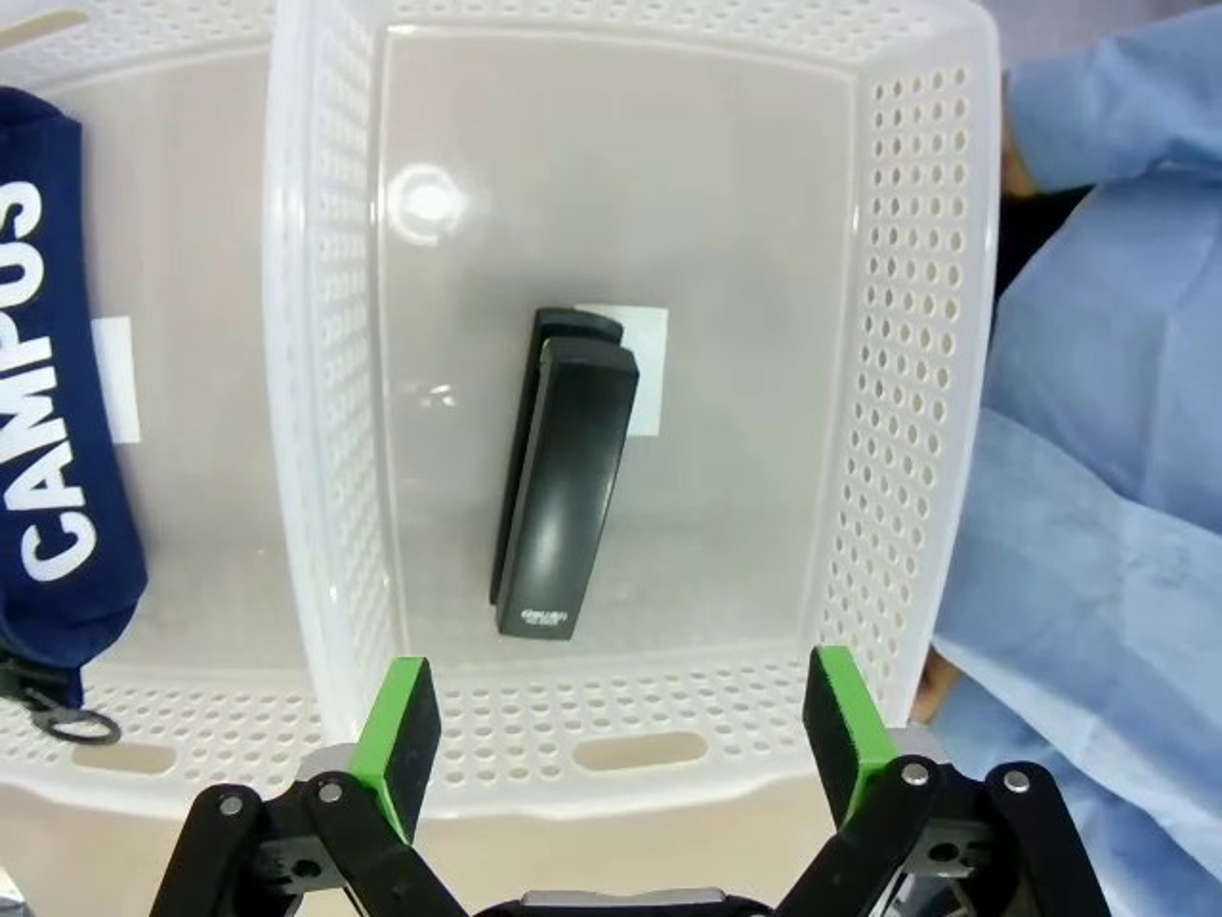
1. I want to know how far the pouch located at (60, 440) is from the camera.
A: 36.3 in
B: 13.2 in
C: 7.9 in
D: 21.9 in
C
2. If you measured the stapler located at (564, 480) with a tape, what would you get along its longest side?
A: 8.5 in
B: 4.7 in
B
